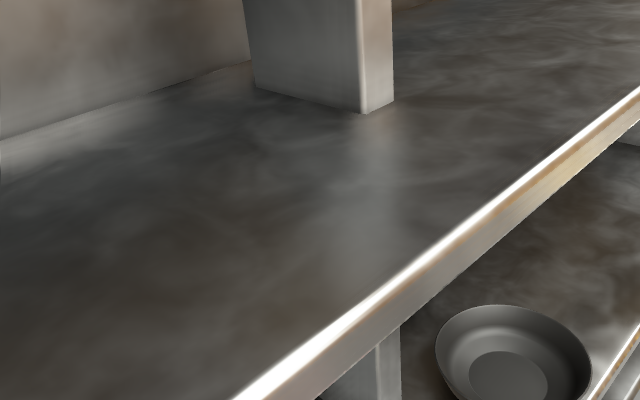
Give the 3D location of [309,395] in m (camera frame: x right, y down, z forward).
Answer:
(-0.004, 0.078, 0.217)

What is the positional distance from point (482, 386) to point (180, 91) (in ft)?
1.63

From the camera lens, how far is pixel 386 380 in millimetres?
581

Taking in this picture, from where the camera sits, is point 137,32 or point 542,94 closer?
point 542,94

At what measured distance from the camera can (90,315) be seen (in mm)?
242

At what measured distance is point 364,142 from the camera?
378 millimetres

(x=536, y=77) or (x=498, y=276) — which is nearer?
(x=536, y=77)

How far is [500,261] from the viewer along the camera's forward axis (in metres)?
0.89

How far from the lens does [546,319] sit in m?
0.70

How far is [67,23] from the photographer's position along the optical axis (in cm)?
45.8

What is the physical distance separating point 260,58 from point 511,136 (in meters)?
0.24

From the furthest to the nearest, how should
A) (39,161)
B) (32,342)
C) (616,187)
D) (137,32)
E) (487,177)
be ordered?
(616,187), (137,32), (39,161), (487,177), (32,342)

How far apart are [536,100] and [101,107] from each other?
0.38m

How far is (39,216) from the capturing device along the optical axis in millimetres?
327

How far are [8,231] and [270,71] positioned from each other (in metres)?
0.26

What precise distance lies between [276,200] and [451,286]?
595 mm

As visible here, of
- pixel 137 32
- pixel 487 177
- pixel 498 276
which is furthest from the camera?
pixel 498 276

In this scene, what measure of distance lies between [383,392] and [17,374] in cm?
43.7

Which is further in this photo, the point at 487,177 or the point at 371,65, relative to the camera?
the point at 371,65

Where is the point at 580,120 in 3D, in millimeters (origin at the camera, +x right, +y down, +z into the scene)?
(181, -55, 376)

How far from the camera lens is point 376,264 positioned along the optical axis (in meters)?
0.26

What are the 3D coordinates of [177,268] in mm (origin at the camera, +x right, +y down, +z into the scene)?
(-70, 34, 267)

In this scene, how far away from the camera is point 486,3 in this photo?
744 millimetres
